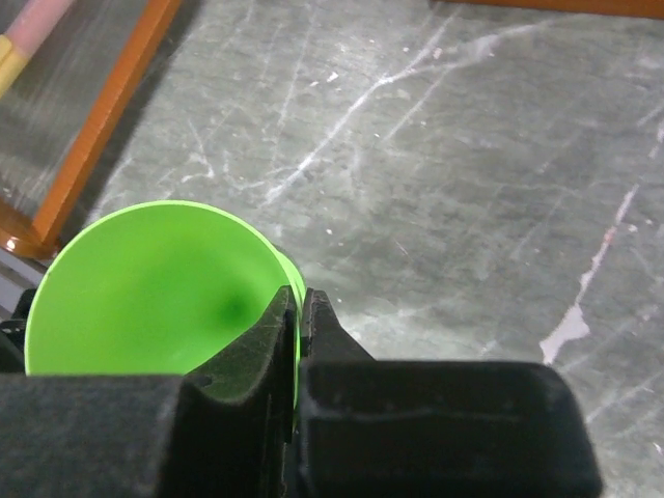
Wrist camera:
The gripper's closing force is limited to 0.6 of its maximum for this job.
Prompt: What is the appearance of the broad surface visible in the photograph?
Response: Grey, marble-like, with pale veins

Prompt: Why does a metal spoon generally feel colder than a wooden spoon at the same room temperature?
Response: Metal conducts heat away from the hand more quickly than wood does.

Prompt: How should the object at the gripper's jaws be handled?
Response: It should be held securely by its rim with moderate force, so that it neither slips nor deforms.

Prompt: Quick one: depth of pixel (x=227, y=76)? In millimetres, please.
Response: 310 mm

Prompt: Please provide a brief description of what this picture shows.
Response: A dark gripper holds the rim of a bright green, cup-like container above a grey veined surface, with brown bars and a pink and yellow object near the edges.

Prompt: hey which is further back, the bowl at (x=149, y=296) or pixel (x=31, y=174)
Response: pixel (x=31, y=174)

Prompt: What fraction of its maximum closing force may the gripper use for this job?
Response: The gripper may use up to 0.6 of its maximum closing force.

